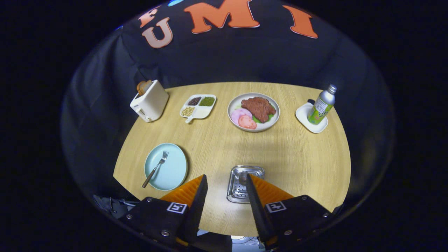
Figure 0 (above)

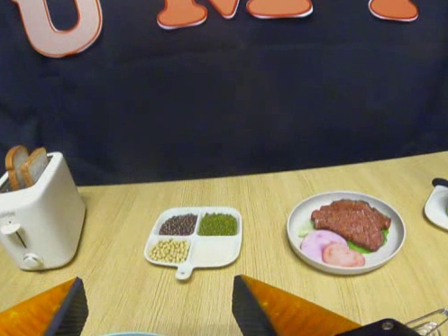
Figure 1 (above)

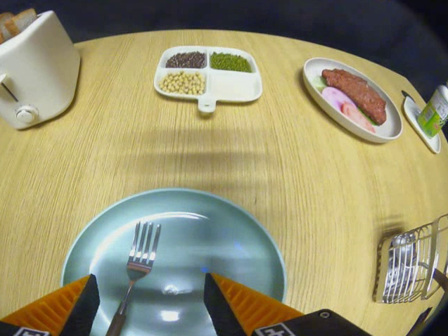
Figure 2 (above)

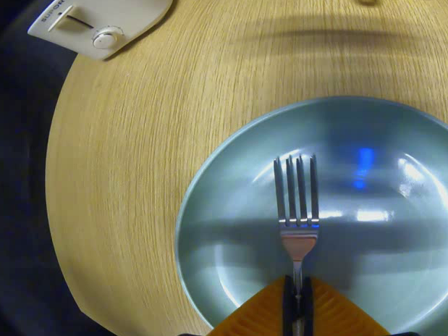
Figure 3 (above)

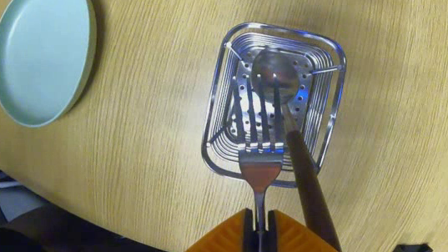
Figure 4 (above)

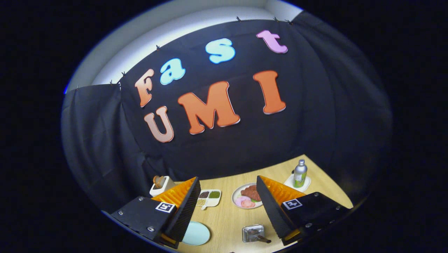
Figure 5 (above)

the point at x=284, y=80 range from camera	59.7 cm
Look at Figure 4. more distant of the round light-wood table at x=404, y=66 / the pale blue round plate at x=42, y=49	the pale blue round plate
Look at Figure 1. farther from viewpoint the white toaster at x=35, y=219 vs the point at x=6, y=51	the point at x=6, y=51
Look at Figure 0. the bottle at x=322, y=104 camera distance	25.7 cm
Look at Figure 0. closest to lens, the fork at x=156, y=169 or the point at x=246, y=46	the fork at x=156, y=169
